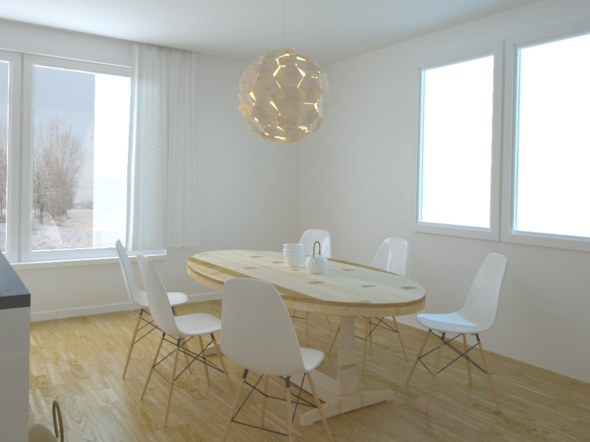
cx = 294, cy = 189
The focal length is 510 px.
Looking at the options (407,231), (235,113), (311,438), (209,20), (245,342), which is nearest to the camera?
(245,342)

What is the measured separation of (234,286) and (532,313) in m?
2.61

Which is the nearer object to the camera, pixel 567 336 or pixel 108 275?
pixel 567 336

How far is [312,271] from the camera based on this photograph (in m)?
3.33

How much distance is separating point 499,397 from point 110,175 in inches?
156

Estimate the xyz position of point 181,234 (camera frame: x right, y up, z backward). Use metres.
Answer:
(-1.19, -0.48, -5.35)

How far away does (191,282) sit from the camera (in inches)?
219

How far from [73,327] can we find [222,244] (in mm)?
1790

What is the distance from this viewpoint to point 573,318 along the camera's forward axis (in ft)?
11.6

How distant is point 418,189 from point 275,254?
1483 millimetres

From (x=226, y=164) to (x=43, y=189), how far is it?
1878 mm

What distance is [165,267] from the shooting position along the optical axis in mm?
5383

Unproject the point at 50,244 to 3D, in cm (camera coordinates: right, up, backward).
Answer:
(-232, -53, -485)

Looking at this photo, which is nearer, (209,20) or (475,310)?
(475,310)

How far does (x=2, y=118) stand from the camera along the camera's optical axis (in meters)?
4.60

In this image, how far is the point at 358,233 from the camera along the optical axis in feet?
17.8

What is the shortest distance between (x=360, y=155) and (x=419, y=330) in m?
1.86

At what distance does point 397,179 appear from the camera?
496 centimetres

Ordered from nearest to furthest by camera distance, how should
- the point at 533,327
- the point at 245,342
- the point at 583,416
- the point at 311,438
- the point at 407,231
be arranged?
the point at 245,342
the point at 311,438
the point at 583,416
the point at 533,327
the point at 407,231

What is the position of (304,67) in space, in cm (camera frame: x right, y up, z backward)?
(6, 77, -324)

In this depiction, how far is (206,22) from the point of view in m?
4.42

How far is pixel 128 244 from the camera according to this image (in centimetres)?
510

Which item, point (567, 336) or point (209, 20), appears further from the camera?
point (209, 20)
